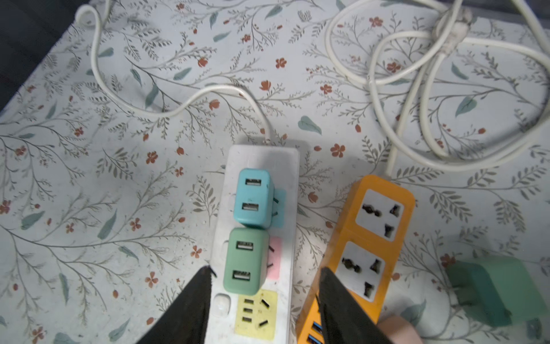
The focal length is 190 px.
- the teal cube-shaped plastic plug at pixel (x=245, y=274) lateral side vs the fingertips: left
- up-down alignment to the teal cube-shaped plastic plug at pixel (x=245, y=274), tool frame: 3.3 cm down
